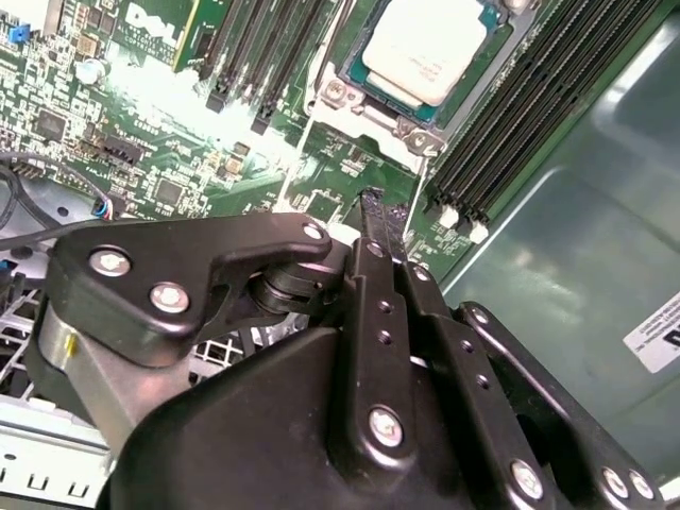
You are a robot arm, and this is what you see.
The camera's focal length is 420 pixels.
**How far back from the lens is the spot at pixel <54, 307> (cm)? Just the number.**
7.0

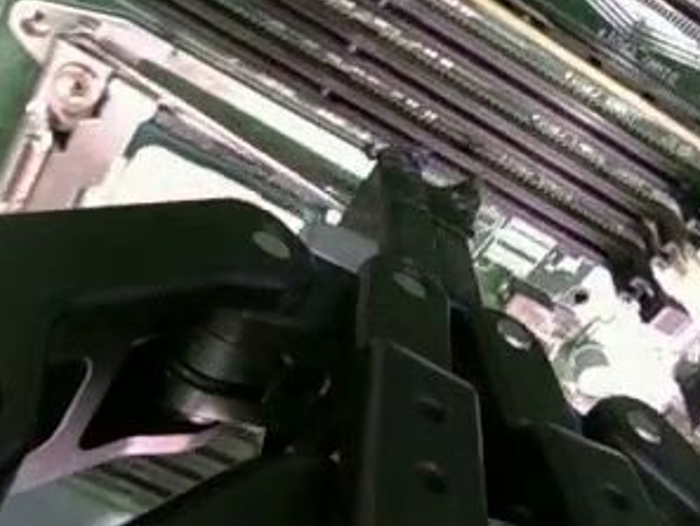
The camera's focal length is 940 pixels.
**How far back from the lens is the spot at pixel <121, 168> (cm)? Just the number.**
18.7

